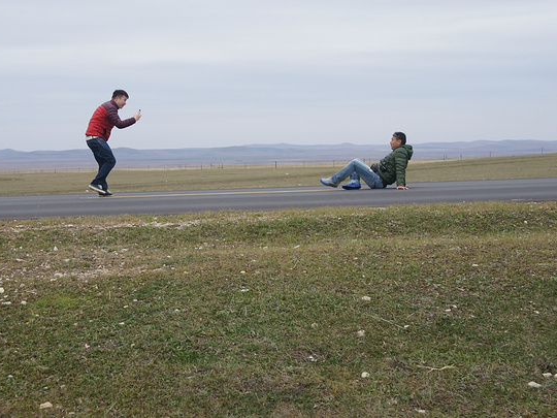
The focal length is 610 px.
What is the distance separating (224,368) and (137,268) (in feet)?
8.34

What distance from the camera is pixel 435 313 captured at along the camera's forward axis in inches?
245

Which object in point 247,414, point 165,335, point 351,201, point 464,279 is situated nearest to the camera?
point 247,414

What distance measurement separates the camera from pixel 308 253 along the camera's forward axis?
785cm

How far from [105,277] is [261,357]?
2512 mm

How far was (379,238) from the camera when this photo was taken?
8.99 m

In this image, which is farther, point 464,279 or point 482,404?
point 464,279

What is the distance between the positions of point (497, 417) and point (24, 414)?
366 centimetres

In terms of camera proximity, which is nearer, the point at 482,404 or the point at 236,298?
the point at 482,404

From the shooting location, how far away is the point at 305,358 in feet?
18.0

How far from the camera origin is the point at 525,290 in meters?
6.58

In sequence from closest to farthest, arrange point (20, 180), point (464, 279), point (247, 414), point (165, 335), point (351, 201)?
1. point (247, 414)
2. point (165, 335)
3. point (464, 279)
4. point (351, 201)
5. point (20, 180)

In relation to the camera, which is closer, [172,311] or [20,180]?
[172,311]

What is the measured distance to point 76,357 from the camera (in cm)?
543

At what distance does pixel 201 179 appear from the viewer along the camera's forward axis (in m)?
39.6

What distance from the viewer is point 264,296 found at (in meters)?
6.54

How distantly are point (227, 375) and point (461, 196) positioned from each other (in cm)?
892

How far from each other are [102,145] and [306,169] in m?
40.5

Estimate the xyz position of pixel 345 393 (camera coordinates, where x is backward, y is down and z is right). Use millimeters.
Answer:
(-5029, 1509, 541)

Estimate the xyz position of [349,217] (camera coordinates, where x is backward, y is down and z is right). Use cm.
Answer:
(-978, 13, 112)

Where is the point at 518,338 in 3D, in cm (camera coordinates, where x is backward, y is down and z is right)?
(-579, 119, 221)

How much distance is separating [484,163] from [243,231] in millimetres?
35007

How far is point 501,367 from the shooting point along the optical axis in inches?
212
